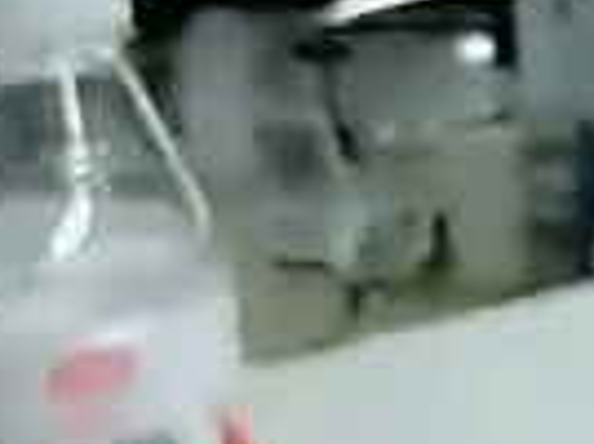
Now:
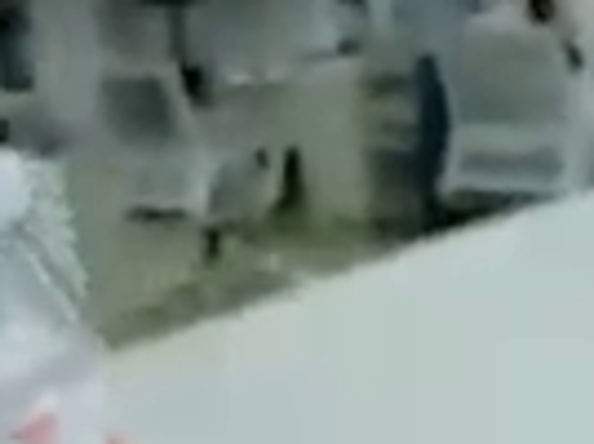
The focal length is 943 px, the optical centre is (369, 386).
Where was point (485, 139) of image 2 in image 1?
out of view
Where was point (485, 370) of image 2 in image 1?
out of view
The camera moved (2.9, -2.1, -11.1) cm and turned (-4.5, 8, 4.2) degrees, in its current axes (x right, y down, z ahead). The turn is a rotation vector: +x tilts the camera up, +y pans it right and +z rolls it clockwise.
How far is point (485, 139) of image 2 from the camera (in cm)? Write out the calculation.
Match in image 1: out of view, so can't triangulate
Estimated depth ≈ 287.8 cm
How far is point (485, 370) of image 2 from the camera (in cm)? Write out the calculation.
Match in image 1: out of view, so can't triangulate
Estimated depth ≈ 53.0 cm
